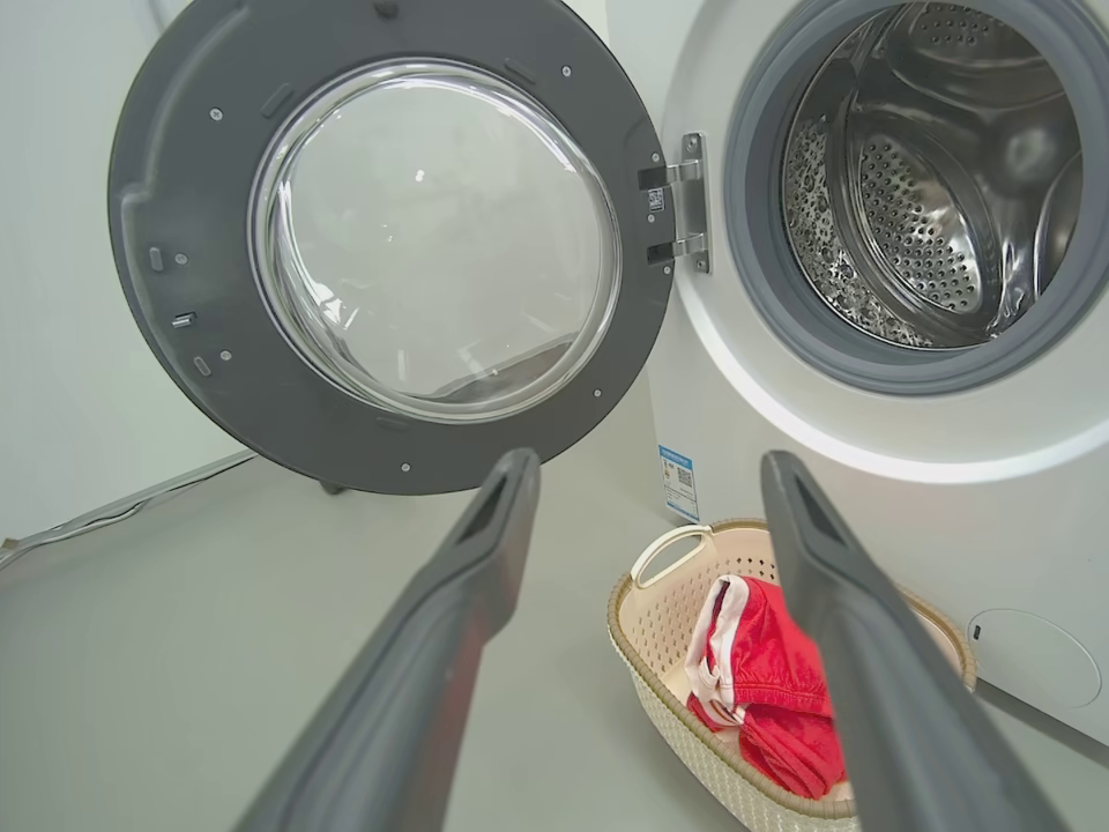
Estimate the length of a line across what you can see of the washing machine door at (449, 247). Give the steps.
Actual size ≈ 43.8 cm
Opposite edges: (112, 247), (674, 247)
Size in pixels = 674 − 112 = 562 px
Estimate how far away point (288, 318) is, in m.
0.414
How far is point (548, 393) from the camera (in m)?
0.539
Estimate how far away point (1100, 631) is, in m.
0.422
